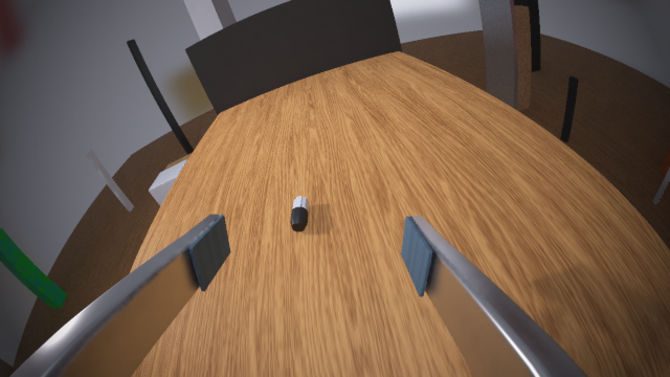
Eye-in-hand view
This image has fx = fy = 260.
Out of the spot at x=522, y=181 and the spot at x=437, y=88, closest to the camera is the spot at x=522, y=181.
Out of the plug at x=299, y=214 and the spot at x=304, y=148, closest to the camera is the plug at x=299, y=214.
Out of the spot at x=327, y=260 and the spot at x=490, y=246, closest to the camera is the spot at x=490, y=246.
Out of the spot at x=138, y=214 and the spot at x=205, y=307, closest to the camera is the spot at x=205, y=307.
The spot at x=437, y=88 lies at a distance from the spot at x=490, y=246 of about 28.4 centimetres.
